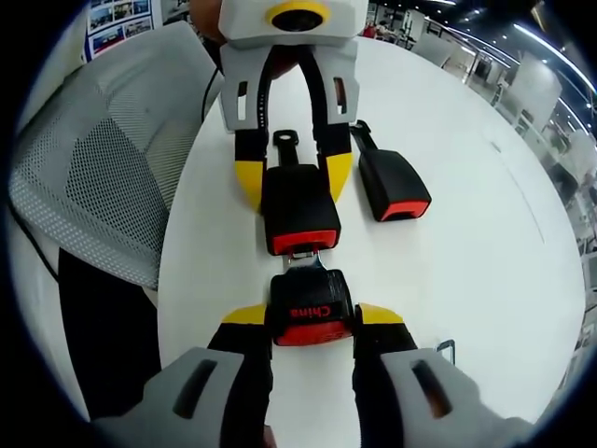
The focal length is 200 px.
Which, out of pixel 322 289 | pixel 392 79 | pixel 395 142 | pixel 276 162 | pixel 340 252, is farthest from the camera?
pixel 392 79

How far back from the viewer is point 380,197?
15.2 centimetres

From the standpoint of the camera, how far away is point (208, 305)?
0.124 m

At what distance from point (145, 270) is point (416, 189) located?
243 millimetres

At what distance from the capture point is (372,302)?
0.435 feet

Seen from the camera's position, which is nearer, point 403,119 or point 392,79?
point 403,119

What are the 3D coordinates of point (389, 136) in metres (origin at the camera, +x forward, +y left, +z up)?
(0.232, -0.117, 0.118)

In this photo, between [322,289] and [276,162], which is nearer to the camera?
[322,289]

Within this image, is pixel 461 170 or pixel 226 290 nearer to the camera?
pixel 226 290

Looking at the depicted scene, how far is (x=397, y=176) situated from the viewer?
0.510 feet

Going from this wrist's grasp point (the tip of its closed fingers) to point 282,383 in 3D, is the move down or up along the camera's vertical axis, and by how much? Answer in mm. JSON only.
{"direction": "down", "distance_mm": 45}

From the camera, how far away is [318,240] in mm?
131

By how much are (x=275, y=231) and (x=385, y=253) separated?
0.307 feet

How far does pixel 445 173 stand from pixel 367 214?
155mm

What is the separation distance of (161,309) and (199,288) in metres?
0.040

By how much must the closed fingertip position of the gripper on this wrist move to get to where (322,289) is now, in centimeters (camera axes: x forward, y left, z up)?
(-0.8, -0.8, 2.1)

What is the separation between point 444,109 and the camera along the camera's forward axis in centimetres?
29.7

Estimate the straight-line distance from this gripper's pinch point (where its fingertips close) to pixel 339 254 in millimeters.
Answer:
52

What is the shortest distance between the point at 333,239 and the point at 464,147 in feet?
1.083

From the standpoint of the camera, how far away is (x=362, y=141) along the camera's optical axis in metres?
0.205

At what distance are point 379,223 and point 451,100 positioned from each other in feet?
1.629

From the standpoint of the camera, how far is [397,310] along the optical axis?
0.425 ft

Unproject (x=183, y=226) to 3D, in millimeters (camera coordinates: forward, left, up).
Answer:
(155, 108, -2)

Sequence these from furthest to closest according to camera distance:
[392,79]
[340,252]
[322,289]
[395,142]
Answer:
1. [392,79]
2. [395,142]
3. [340,252]
4. [322,289]

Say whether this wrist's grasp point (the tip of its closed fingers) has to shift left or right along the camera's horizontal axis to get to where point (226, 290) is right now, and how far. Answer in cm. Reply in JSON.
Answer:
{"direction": "left", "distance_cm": 6.0}

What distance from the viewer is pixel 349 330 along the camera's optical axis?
10.7 cm

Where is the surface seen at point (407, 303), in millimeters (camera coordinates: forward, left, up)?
(132, -83, -64)
